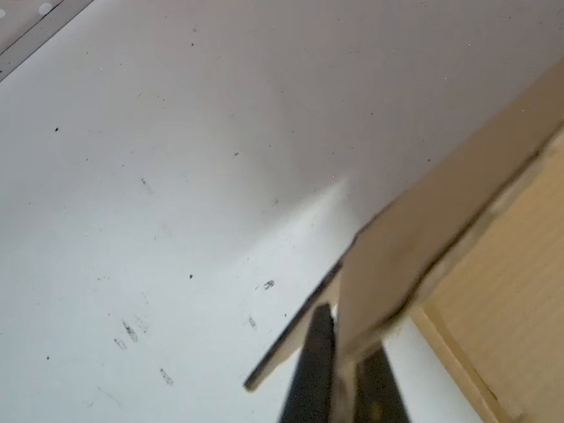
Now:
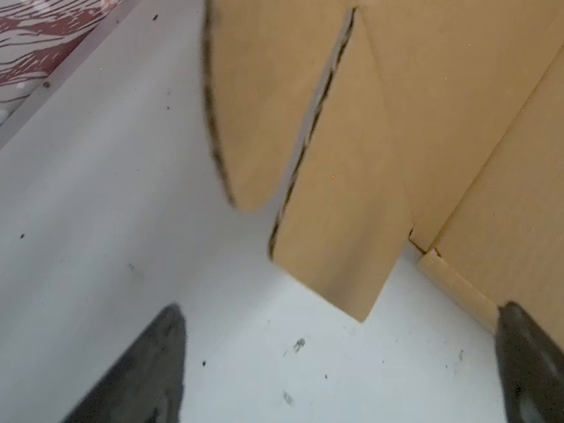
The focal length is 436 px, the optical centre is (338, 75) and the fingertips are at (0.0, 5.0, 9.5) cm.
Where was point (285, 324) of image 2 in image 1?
[261, 265]
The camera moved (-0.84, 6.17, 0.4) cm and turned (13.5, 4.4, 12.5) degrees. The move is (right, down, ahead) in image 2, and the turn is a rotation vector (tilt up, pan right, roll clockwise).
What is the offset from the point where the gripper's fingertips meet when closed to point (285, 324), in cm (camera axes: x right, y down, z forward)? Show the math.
Same point in image 1: (261, 265)
Lens distortion: small
With the camera's turn undone = (261, 265) rotated by (-13.5, -4.4, -12.5) degrees = (274, 427)
Shift in y = 427 - 324 = 103 px
Pixels from centre = 427 - 75 = 352 px
Depth = (focal length * move down - pixels from centre * move ahead) / shift = (436 * 6.17 - 352 * 0.4) / 103 = (2690.12 - 140.8) / 103 = 2549.32 / 103 = 24.8 cm
Right of the camera ≈ -3.0 cm
Down from the camera ≈ 13.3 cm
From the fingertips = (right, down, depth) - fingertips = (-3.0, 13.3, 24.8) - (0.0, 5.0, 9.5) = (-3.0, 8.3, 15.3) cm
Between the fingers? no
